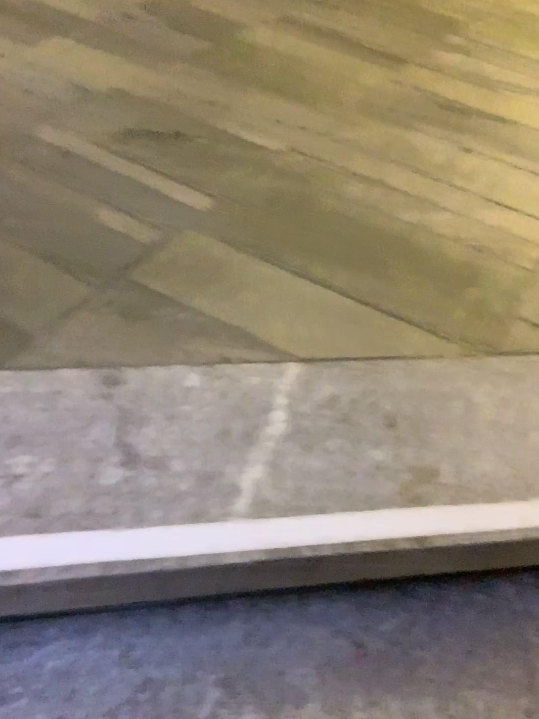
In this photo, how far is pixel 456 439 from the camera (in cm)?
119

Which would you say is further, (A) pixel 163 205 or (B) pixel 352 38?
(B) pixel 352 38

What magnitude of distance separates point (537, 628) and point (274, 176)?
104cm

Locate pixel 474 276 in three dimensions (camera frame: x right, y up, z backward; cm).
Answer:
(39, 16, -152)

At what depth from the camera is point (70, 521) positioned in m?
0.99

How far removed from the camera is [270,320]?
52.5 inches

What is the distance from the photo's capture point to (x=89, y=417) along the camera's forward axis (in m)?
1.12

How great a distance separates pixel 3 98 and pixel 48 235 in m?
0.56

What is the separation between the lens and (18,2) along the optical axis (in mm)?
2252

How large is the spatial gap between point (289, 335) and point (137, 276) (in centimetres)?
29

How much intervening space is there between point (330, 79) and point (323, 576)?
4.97 ft

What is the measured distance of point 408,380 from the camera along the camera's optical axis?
128 centimetres

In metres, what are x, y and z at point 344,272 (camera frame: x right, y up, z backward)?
(0.14, 0.16, -1.47)

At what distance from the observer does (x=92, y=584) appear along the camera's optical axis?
96 centimetres

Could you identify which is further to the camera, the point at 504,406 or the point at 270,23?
the point at 270,23

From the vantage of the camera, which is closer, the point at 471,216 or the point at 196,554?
the point at 196,554

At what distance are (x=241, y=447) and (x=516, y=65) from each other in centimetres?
189

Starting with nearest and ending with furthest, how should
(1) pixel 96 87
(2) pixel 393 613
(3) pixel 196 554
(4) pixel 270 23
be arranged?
(3) pixel 196 554 < (2) pixel 393 613 < (1) pixel 96 87 < (4) pixel 270 23

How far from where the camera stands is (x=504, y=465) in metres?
1.16

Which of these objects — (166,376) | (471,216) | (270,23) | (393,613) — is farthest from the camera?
(270,23)

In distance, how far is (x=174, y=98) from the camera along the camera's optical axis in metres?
1.93

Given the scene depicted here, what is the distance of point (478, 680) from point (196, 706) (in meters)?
0.38

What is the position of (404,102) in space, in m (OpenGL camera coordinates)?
(0.36, 0.68, -2.12)
